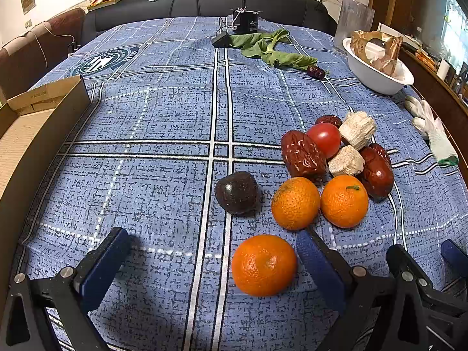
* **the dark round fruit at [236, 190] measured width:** 1 inch
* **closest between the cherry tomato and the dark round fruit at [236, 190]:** the dark round fruit
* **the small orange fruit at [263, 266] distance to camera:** 3 inches
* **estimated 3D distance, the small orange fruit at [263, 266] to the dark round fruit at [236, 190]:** 2 inches
